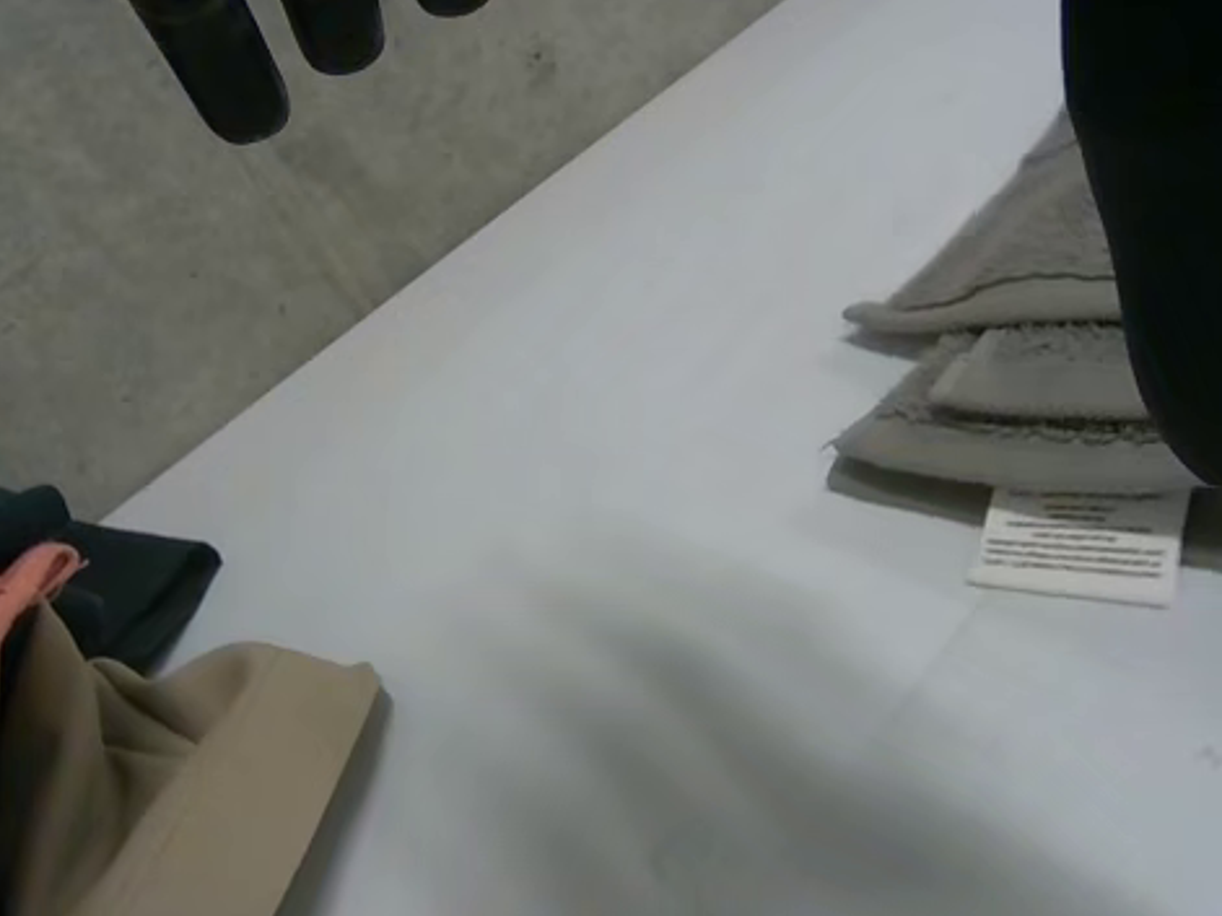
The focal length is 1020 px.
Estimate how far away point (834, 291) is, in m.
0.386
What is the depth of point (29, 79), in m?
0.574
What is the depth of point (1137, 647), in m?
0.204
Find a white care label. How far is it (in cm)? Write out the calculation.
Location: (1078, 543)
Edges: (981, 532), (1179, 552)
Apparent span = √((1179 - 981)² + (552 - 532)²) = 199 px
Physical span ≈ 4.4 cm
Depth = focal length × physical span / apparent span = 1020 × 4.4 / 199 = 22.6 cm
